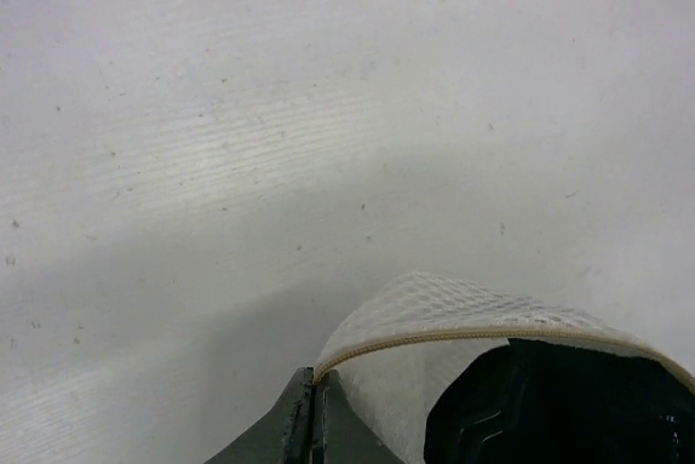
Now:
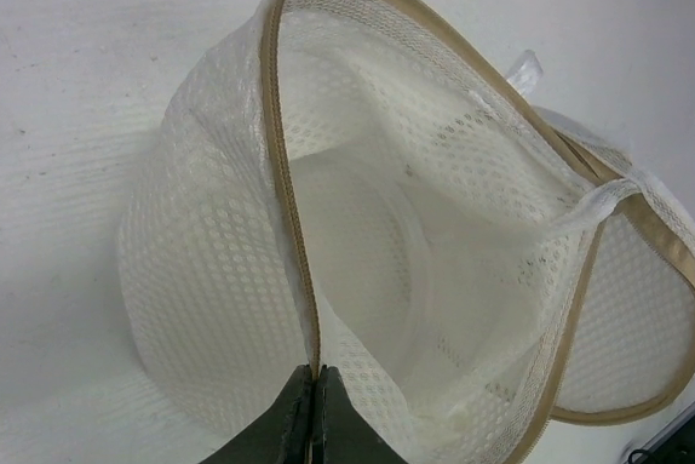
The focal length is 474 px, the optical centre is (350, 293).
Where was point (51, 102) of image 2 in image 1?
[135, 127]
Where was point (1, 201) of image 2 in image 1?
[96, 215]
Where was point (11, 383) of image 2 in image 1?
[106, 369]
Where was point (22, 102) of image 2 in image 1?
[112, 129]
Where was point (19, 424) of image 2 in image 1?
[113, 404]
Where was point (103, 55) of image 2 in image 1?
[178, 81]
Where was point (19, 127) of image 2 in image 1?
[110, 151]
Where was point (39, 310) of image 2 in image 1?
[127, 308]
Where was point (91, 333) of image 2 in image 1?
[169, 328]
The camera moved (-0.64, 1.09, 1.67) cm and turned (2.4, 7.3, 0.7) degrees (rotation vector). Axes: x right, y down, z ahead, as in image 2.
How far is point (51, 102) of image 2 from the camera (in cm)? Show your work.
Match in image 1: (135, 127)
Lens distortion: small
Corrected for the turn = (135, 127) rotated by (-2.4, -7.3, -0.7) degrees = (59, 141)
Shift in y = 141 - 102 = 39 px
Pixels from centre = 141 - 293 = -152 px
Depth = (focal length * move down - pixels from centre * move ahead) / shift = (474 * 1.09 - (-152) * 1.67) / 39 = (516.66 - (-253.84)) / 39 = 770.5 / 39 = 19.8 cm
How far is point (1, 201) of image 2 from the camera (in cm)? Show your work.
Match in image 1: (96, 215)
Lens distortion: small
Corrected for the turn = (96, 215) rotated by (-2.4, -7.3, -0.7) degrees = (13, 233)
Shift in y = 233 - 201 = 32 px
Pixels from centre = 233 - 293 = -60 px
Depth = (focal length * move down - pixels from centre * move ahead) / shift = (474 * 1.09 - (-60) * 1.67) / 32 = (516.66 - (-100.2)) / 32 = 616.86 / 32 = 19.3 cm
